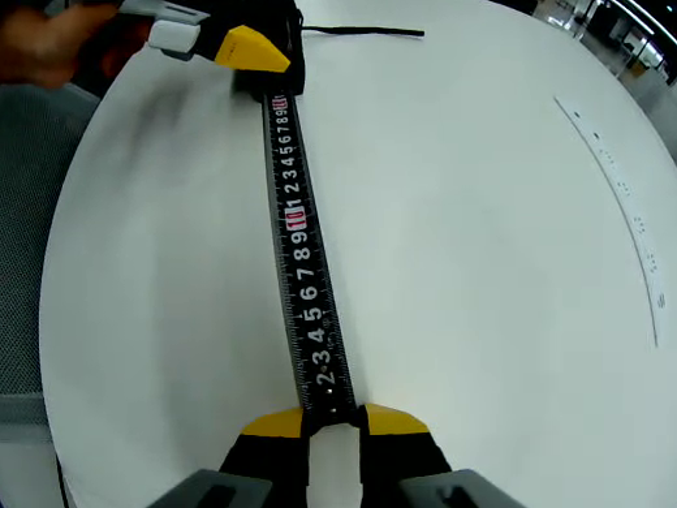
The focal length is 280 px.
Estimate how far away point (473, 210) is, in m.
0.151
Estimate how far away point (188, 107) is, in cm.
18.5
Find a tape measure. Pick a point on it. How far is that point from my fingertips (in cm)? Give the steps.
Where the fingertips would meet: at (345, 404), depth ≈ 12.5 cm
Tape measure: at (311, 321), depth ≈ 11.8 cm
Ahead = object depth − fingertip depth = 11.8 − 12.5 = -0.7 cm
Right of the fingertips ≈ -1.5 cm
Down from the fingertips ≈ -4.3 cm
Total distance = √(ahead² + right² + down²) = √((-0.7)² + (-1.5)² + (-4.3)²) = 4.6 cm
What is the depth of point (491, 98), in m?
0.183
